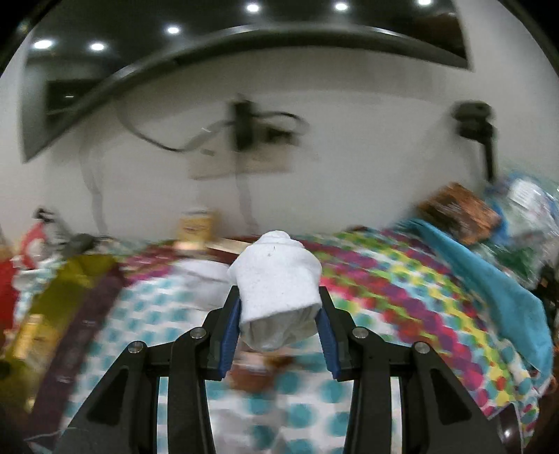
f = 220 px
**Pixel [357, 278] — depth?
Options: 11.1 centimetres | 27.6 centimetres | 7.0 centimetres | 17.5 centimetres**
27.6 centimetres

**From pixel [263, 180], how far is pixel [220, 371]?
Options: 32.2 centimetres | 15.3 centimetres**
32.2 centimetres

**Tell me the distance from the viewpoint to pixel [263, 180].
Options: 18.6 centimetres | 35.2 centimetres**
35.2 centimetres

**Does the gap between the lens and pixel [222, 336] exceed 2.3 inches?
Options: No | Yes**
Yes

